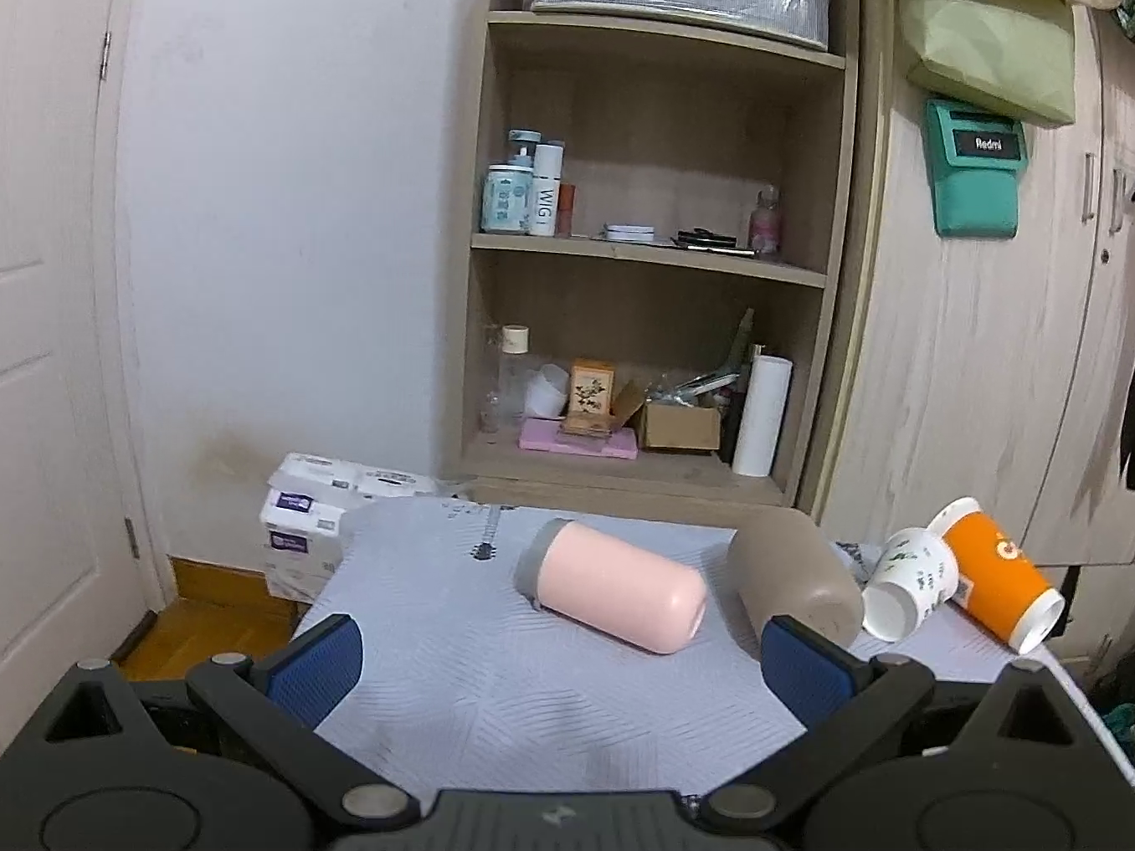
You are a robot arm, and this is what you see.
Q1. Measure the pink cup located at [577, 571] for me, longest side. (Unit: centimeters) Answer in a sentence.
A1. A ruler laid along the pink cup located at [577, 571] would read about 12.3 cm.

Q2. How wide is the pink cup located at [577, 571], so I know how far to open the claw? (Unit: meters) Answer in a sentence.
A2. A gripper closing on the pink cup located at [577, 571] needs an opening of about 0.058 m.

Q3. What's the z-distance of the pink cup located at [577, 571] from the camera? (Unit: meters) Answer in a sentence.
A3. Seen from the camera, the pink cup located at [577, 571] lies at a depth of 0.390 m.

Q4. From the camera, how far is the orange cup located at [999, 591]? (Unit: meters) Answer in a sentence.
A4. From the viewpoint of this photo, the orange cup located at [999, 591] is 0.399 m away.

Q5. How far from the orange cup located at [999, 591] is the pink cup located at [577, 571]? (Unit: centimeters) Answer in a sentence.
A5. Measured point to point, the pink cup located at [577, 571] and the orange cup located at [999, 591] are 34.3 cm apart.

